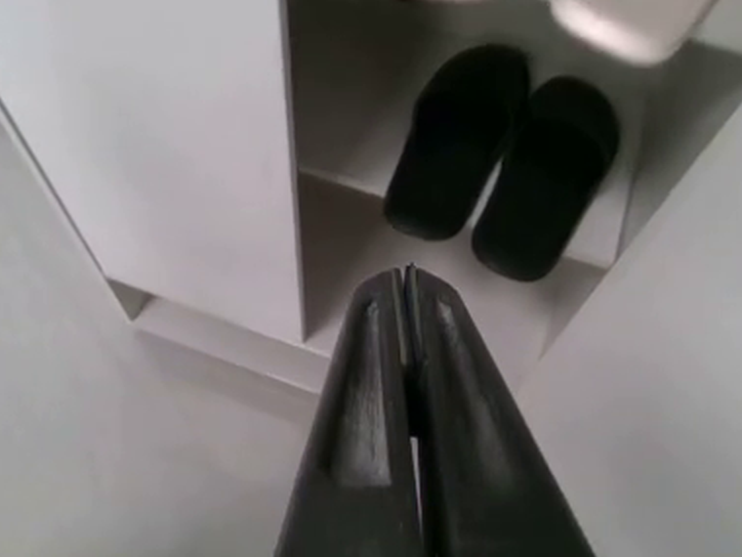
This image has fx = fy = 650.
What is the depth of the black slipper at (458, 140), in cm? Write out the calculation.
Real size ≈ 8.8 cm
Endpoints: (414, 118), (496, 159)
Size in pixels = √((496 − 414)² + (159 − 118)²) = 92 px
Depth = focal length × real size / size in pixels = 650 × 8.8 / 92 = 62.2 cm
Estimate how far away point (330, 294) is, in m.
0.826
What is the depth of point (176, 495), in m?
0.893
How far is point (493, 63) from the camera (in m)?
0.647
